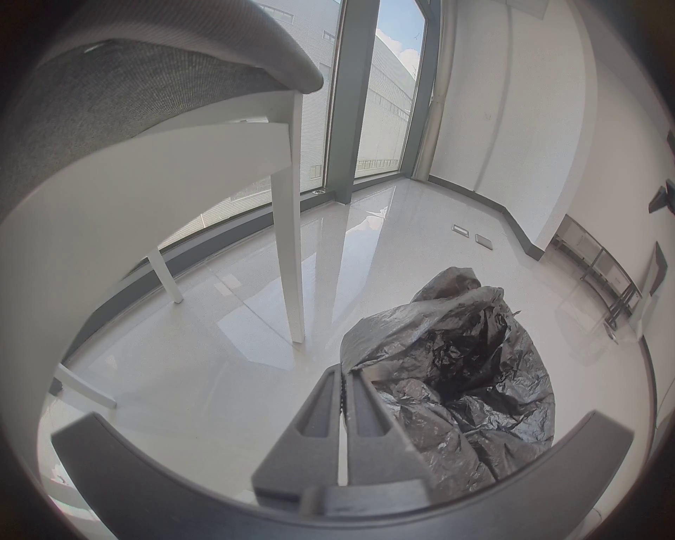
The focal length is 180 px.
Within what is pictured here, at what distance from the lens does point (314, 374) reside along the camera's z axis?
0.339 m

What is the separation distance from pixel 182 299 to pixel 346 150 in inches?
37.27

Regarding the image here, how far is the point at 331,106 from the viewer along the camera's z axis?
0.723 meters

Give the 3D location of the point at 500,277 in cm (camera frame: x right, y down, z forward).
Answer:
(76.7, 3.1, 67.6)

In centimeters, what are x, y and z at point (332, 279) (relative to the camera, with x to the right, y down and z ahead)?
(-1.5, 2.6, 54.8)

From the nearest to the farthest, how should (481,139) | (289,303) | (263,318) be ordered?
1. (289,303)
2. (263,318)
3. (481,139)

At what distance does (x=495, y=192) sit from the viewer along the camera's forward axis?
169.9 centimetres

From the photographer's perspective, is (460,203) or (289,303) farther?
(460,203)

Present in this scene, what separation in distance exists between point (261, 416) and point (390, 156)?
6.780ft

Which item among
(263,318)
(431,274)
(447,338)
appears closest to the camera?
(447,338)

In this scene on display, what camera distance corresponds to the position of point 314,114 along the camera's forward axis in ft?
2.283

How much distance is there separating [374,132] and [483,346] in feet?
4.973

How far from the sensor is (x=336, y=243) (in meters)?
0.700

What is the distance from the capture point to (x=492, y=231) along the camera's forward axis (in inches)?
44.04

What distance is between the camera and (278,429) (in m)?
0.249

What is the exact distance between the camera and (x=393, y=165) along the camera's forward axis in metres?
1.790

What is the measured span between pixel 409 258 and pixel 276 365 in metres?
0.583

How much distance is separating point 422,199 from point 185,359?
1.674 metres

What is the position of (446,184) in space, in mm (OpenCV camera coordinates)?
(1391, -1115, 1980)

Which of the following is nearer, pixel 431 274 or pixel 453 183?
pixel 431 274

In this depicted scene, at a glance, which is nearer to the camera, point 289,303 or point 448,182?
point 289,303

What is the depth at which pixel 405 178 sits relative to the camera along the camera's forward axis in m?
1.944

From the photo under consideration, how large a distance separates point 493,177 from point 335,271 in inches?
96.17
